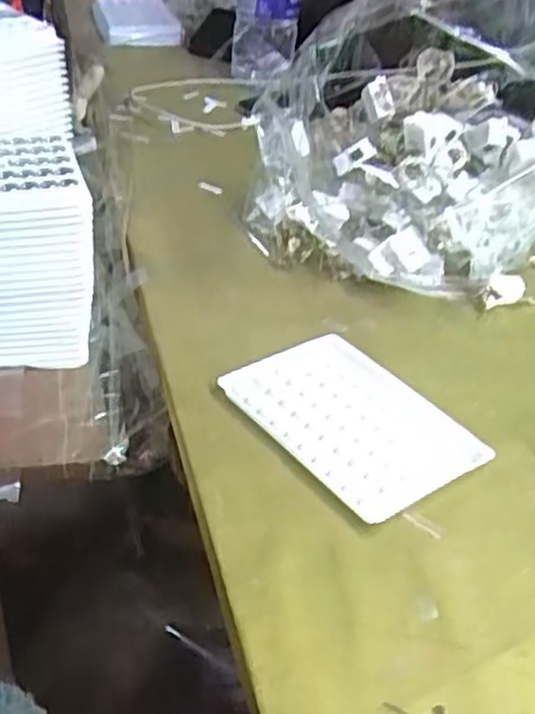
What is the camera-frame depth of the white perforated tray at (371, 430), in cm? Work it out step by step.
Edge pixels: (217, 380), (493, 456)
True size across the line of sight ≈ 16.0 cm
Size in the image = √((493 - 217)² + (456 - 380)²) = 286 px
Focal length ≈ 760 px
Distance = focal length · true size / size in the image = 760 · 16.0 / 286 = 42.5 cm
